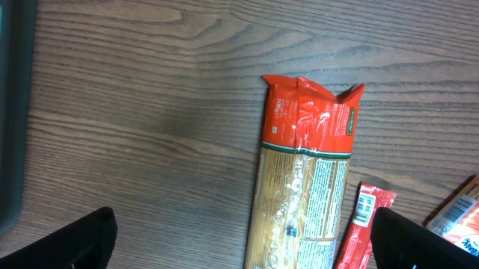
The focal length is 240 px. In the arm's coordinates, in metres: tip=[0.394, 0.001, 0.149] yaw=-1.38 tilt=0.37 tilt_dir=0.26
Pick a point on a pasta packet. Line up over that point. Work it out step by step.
Pasta packet: at (307, 186)
Where the gripper would land: (243, 154)
Gap right in the picture ~ 0.056 m
Gap up in the picture ~ -0.022 m
Picture right, in the arm's axes = (cos(yaw), sin(yaw)) = (cos(-1.38), sin(-1.38)) = (0.190, -0.982)
Picture up, in the arm's axes = (-sin(yaw), cos(yaw)) = (0.982, 0.190)
Move = gap right * picture right + gap up * picture up = 0.056 * (0.190, -0.982) + (-0.022) * (0.982, 0.190) = (-0.011, -0.059) m
New position = tip + move = (0.394, 0.001) + (-0.011, -0.059) = (0.383, -0.058) m
Distance to move = sqrt((-0.011)**2 + (-0.059)**2) = 0.060 m
Lined up to begin with (within 0.02 m)? 0.060 >= 0.02, so no
